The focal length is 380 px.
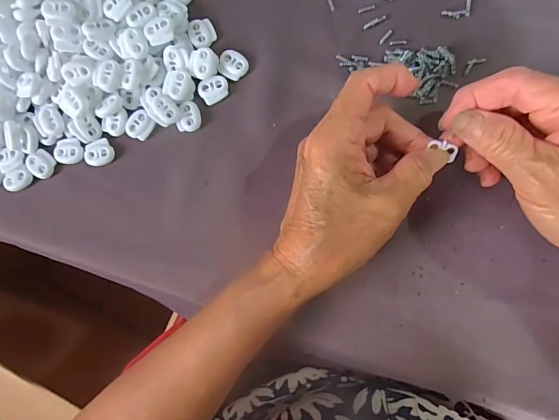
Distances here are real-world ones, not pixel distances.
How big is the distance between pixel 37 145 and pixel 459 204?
31.2cm

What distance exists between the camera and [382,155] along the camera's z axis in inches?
9.63

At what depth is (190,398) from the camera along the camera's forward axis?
0.732 feet

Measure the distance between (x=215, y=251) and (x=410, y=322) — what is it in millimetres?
145

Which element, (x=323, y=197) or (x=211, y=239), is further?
(x=211, y=239)

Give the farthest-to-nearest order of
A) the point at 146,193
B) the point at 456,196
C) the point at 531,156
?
the point at 146,193 → the point at 456,196 → the point at 531,156

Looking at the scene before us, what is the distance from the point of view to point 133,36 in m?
0.27

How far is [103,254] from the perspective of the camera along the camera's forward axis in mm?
291

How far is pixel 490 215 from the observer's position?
10.08 inches

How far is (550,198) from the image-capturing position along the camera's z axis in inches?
7.56

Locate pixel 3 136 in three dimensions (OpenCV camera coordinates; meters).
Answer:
(-0.207, -0.055, 0.282)

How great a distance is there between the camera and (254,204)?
0.27 m

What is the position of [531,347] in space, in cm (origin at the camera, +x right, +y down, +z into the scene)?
(16.8, 9.2, 25.1)

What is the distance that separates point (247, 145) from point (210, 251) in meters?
0.08

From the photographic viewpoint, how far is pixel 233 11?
282 millimetres

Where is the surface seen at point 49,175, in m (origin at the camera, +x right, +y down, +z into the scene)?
(-0.176, -0.026, 0.288)

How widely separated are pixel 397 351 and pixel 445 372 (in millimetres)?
35

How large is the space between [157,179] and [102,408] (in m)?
0.16

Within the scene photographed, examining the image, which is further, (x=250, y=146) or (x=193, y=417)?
(x=250, y=146)

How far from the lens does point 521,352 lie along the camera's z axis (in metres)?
0.25

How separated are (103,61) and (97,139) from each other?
5.6 centimetres

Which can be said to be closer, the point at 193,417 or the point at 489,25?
the point at 193,417

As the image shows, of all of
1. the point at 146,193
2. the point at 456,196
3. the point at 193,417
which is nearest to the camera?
the point at 193,417
